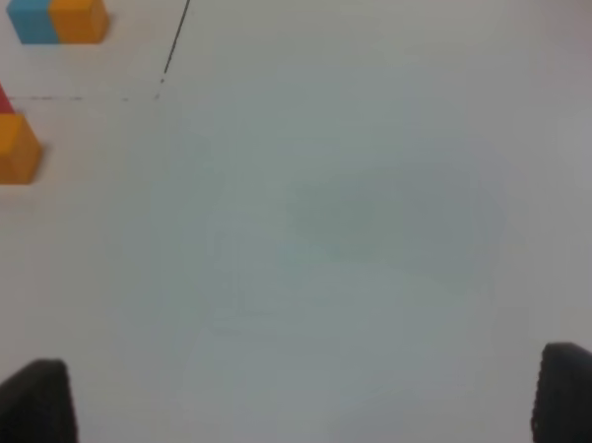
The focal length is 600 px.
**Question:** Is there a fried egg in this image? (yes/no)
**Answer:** No.

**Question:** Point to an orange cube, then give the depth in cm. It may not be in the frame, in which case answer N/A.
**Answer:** (1,146), 44.6 centimeters

